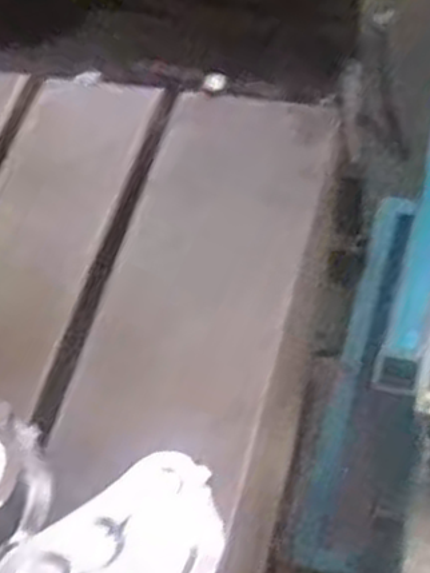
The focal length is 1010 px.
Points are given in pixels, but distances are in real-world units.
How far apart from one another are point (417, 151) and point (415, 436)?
38.2cm

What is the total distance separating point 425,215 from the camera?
53.17 inches

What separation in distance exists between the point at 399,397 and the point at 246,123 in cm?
39.9

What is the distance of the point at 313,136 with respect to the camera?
1.034 meters

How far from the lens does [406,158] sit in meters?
1.344

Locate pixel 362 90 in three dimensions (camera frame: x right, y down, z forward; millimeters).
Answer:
(188, -245, 1303)

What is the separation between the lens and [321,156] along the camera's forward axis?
103.4 cm

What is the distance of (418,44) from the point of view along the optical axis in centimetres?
126.6

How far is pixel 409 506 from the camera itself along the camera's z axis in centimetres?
119.9

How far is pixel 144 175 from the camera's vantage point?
999 millimetres

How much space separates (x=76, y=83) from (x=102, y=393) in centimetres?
33.0

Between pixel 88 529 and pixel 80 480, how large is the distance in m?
0.236

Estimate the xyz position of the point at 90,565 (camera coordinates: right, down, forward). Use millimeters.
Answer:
(-78, 174, 623)

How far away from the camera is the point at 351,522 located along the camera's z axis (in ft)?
3.901

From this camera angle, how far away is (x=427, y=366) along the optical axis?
1.191 meters

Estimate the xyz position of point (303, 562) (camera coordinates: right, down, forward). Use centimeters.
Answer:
(10.5, 32.7, 116.9)

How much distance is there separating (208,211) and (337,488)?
15.60 inches
